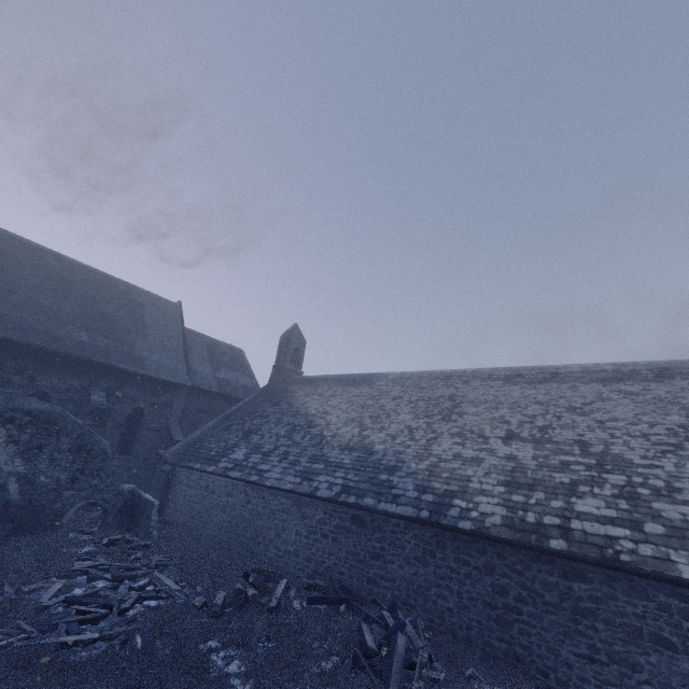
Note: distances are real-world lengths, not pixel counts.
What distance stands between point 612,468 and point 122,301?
25.0m

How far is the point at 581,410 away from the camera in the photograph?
11.8 m

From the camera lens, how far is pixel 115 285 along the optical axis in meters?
22.0

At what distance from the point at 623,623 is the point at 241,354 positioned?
87.3ft

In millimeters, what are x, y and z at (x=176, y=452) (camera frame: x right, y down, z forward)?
(-9032, 5800, 18469)

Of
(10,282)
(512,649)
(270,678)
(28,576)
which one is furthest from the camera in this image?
(10,282)

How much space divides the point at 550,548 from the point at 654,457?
4188 mm

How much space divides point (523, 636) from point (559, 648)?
67 centimetres

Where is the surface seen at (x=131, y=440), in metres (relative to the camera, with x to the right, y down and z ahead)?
(-11.64, 5.27, 18.86)

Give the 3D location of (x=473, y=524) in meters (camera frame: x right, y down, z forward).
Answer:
(3.29, 4.61, 8.81)

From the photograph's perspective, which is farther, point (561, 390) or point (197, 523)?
point (197, 523)

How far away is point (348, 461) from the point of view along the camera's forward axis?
13.0 metres

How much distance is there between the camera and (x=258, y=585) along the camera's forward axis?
942 centimetres

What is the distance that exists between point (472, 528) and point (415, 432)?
15.8ft

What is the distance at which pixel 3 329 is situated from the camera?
1488cm

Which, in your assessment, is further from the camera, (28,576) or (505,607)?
(28,576)

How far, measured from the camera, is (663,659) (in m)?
6.34

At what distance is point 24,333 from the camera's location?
15523 millimetres

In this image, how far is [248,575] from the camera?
33.2ft

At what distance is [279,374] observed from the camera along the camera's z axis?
23.8 meters

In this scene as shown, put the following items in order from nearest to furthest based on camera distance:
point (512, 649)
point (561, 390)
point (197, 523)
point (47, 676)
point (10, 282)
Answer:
point (47, 676) < point (512, 649) < point (561, 390) < point (197, 523) < point (10, 282)

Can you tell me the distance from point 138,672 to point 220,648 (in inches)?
74.5

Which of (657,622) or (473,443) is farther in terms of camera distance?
(473,443)
